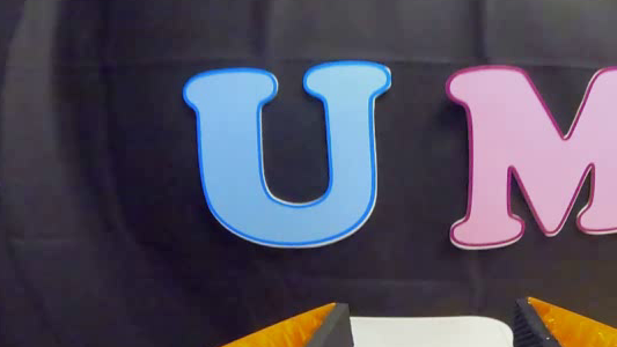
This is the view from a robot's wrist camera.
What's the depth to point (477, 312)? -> Approximately 53.2 cm.
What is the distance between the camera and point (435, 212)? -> Approximately 51.6 cm.
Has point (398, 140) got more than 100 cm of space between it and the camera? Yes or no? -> No.
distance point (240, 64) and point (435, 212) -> Approximately 39.4 cm.
